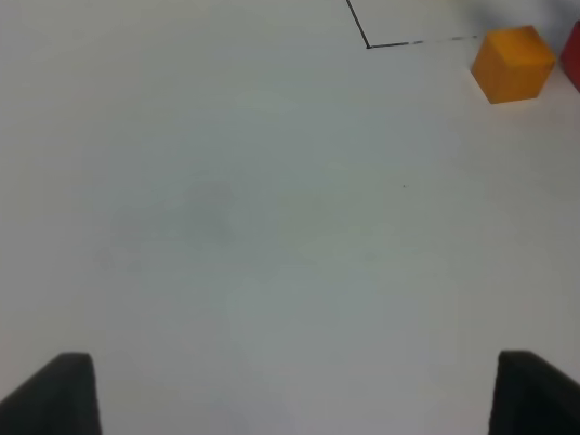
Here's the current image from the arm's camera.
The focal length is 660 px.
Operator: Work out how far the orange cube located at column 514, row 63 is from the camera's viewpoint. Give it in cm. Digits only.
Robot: 48.2
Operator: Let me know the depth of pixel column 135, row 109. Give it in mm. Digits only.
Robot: 482
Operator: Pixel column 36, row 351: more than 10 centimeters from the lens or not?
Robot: yes
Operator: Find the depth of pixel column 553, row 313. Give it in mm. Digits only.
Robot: 406
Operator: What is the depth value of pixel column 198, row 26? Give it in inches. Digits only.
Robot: 21.2
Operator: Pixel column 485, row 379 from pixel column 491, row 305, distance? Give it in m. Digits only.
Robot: 0.048
